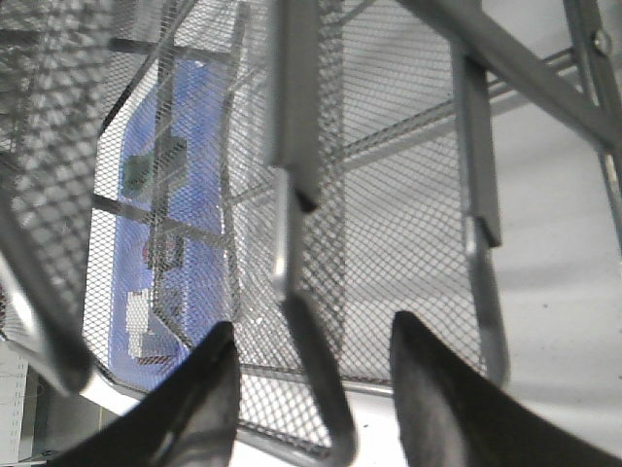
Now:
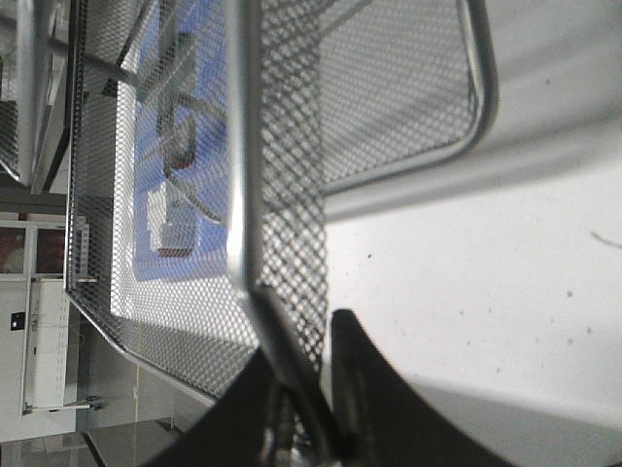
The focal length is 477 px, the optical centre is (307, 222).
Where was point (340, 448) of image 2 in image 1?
on the gripper
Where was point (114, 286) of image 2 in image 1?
hidden
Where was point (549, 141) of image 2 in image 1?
[548, 364]
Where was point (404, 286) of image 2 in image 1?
out of view
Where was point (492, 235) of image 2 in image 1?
hidden
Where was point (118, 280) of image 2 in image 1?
hidden
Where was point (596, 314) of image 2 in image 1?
out of view
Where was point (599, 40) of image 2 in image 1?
[594, 283]
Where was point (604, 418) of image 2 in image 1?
out of view
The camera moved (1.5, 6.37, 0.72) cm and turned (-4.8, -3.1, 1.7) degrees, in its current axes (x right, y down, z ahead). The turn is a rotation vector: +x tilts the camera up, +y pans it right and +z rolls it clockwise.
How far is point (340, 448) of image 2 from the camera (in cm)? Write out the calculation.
Match in image 1: it moves with the camera, so can't triangulate
Depth ≈ 8.5 cm
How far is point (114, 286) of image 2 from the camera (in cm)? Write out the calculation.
Match in image 1: hidden, so can't triangulate
Depth ≈ 30.6 cm
